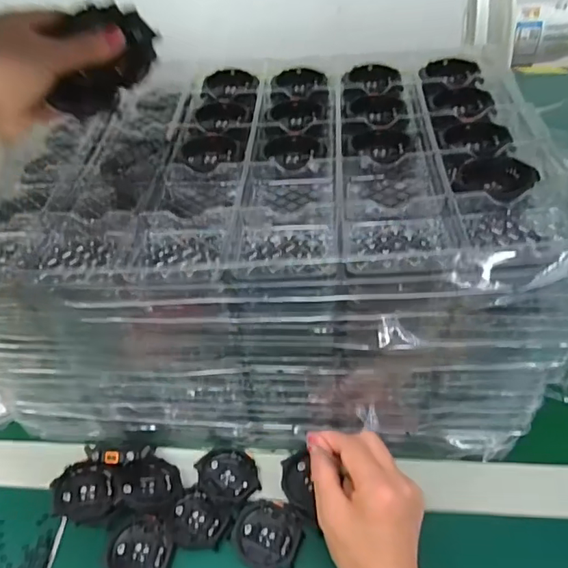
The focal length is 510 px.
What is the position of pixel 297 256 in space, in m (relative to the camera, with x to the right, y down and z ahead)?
(0.008, -0.017, 0.321)

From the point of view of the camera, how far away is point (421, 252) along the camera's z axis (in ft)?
1.025

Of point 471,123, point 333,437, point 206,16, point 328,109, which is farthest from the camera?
point 206,16

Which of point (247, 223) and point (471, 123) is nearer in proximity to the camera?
point (247, 223)

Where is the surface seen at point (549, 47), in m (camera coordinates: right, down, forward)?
(0.543, -0.483, 1.058)

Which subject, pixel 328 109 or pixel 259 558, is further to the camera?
pixel 328 109

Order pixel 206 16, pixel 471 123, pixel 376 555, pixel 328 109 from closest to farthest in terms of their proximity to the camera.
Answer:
pixel 376 555 → pixel 471 123 → pixel 328 109 → pixel 206 16

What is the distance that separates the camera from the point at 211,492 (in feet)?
1.333

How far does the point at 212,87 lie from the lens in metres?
0.495

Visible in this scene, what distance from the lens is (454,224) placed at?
32.1 cm

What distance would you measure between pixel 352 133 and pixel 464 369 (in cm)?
20.9

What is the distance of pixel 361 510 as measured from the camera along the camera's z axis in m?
0.333

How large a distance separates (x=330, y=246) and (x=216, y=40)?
0.919 meters

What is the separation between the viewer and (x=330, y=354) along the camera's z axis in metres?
0.358

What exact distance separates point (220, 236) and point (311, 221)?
6.3 cm

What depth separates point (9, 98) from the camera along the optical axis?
302 millimetres

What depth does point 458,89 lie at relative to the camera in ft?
1.475

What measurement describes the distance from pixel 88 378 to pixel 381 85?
0.372 m

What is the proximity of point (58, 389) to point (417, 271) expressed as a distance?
0.308 m

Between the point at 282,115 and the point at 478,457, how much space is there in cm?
33.8

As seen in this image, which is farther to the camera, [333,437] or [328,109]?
[328,109]

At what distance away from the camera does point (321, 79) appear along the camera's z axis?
19.36 inches

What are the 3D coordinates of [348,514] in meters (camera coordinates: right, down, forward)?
(0.043, 0.154, 0.339)
